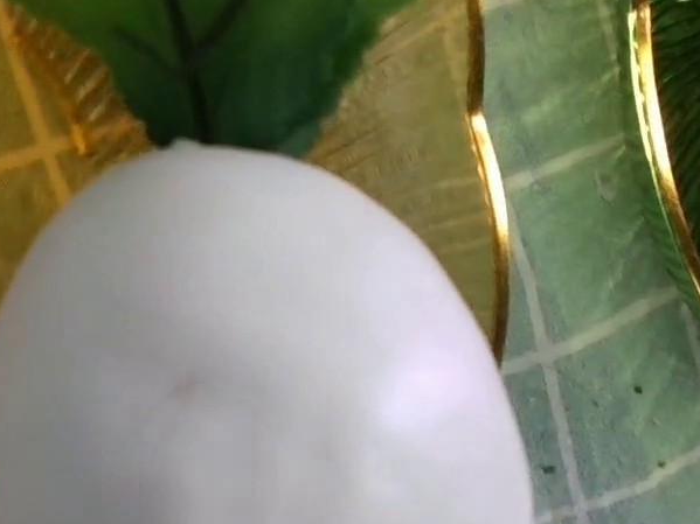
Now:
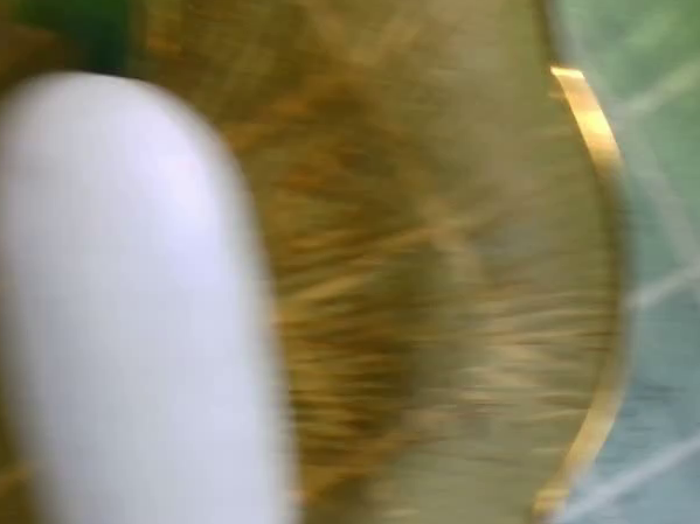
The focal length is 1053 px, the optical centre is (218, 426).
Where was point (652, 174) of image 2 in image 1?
[518, 250]
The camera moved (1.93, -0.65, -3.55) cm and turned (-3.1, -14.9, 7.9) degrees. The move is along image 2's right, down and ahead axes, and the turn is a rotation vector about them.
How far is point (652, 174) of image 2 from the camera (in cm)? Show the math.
In image 1: (518, 250)
Lens distortion: small
Corrected for the turn = (518, 250) rotated by (3.1, 14.9, -7.9) degrees = (814, 101)
Shift in x = 814 - 652 = 162 px
Pixels from centre = 814 - 218 = 596 px
Depth = (focal length * move right - pixels from centre * move ahead) / shift = (1053 * 1.93 - 596 * (-3.55)) / 162 = (2032.29 - (-2115.8)) / 162 = 4148.09 / 162 = 25.6 cm
